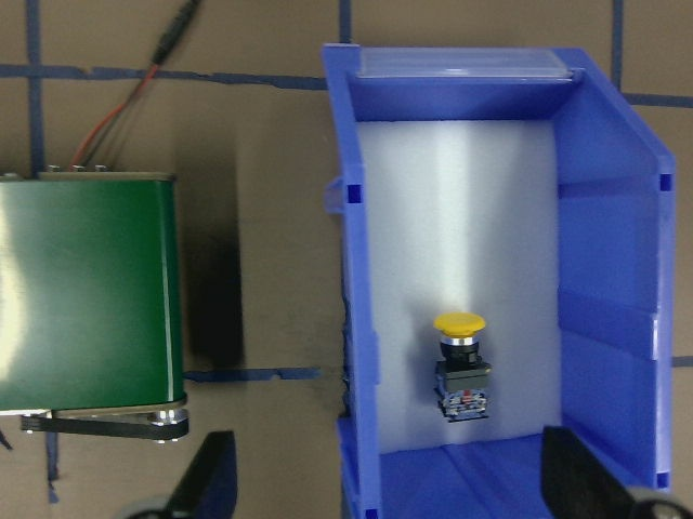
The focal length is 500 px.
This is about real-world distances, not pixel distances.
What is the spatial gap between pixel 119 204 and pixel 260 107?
138 mm

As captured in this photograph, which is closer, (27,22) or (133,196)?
(133,196)

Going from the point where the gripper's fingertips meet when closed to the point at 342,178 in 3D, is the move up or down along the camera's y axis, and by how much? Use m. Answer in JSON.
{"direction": "up", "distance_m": 0.102}

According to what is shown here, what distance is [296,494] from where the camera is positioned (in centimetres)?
43.3

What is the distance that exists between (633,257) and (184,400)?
0.318m

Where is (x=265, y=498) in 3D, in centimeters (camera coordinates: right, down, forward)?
(-7.1, 20.5, 43.1)

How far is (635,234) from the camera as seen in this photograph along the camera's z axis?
328mm

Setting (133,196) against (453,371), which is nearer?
(133,196)

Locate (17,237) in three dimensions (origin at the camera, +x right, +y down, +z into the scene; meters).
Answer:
(-0.214, -0.014, 0.324)

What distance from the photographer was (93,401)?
33.8cm

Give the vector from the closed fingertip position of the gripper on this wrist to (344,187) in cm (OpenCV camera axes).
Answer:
(-1.4, -9.7, 11.7)

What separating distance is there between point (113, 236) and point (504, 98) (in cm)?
29.5

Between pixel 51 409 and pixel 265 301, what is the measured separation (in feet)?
0.548

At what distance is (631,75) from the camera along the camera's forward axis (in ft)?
1.449

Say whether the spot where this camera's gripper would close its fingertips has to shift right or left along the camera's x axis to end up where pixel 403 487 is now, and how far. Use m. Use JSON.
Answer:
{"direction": "right", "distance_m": 0.028}

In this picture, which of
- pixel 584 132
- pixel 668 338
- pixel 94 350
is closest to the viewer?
pixel 668 338

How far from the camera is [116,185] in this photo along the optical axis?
33.0cm

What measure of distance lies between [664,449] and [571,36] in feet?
1.095

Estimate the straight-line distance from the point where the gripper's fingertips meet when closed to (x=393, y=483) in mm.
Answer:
240

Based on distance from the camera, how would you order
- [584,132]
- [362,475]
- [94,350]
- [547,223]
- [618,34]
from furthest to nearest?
[618,34]
[547,223]
[584,132]
[94,350]
[362,475]

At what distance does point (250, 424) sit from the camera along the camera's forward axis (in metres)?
0.424

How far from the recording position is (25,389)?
1.087 feet

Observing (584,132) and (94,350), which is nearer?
(94,350)

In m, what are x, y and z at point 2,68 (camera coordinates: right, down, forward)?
(-0.262, -0.145, 0.378)

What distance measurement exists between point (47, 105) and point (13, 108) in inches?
0.97

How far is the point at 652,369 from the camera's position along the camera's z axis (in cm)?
32.0

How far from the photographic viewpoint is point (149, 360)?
0.341 metres
